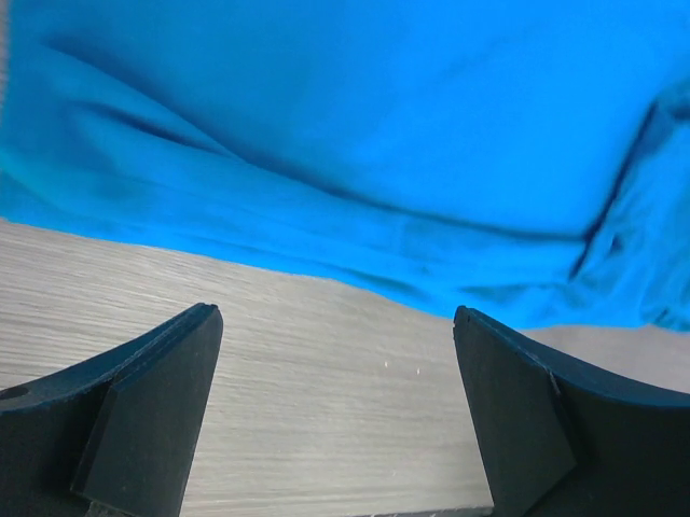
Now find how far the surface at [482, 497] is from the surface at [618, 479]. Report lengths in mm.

About 504 mm.

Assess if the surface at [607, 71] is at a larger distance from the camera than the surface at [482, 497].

No.

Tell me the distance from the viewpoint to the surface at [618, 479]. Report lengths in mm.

About 64 mm.

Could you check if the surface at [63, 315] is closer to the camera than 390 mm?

Yes.

